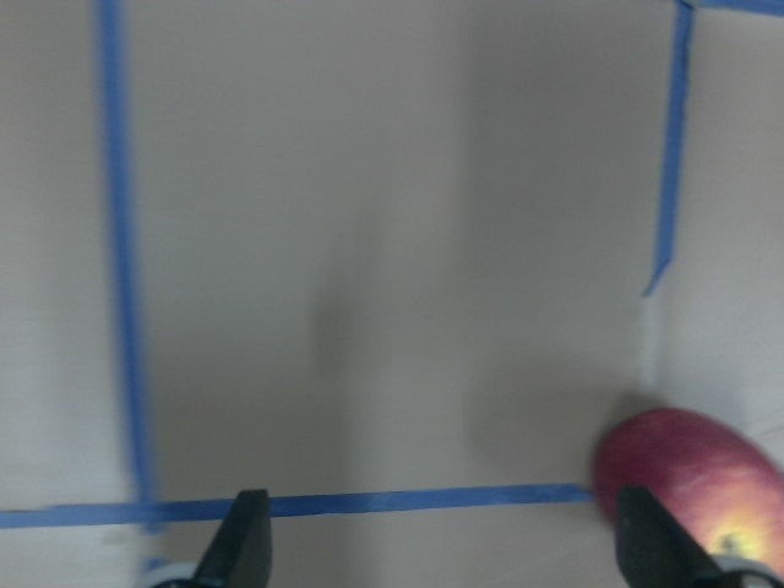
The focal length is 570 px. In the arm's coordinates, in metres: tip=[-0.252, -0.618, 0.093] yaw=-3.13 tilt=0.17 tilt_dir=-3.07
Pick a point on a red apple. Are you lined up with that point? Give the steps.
Red apple: pixel (712, 478)
Going straight down, the gripper lands at: (385, 398)
Gap right in the picture ≈ 0.120 m
Gap up in the picture ≈ -0.023 m
Picture right, in the arm's axes = (cos(yaw), sin(yaw)) = (cos(-3.13), sin(-3.13)) = (-1.000, -0.012)
Picture up, in the arm's axes = (-sin(yaw), cos(yaw)) = (0.012, -1.000)
Move = gap right × picture right + gap up × picture up = 0.120 × (-1.000, -0.012) + (-0.023) × (0.012, -1.000) = (-0.120, 0.022) m
Goal = tip + move = (-0.252, -0.618) + (-0.120, 0.022) = (-0.372, -0.596) m
Length of the move = √((-0.120)² + 0.022²) = 0.122 m
Lined up (within 0.02 m)? 0.122 ≥ 0.02, so no
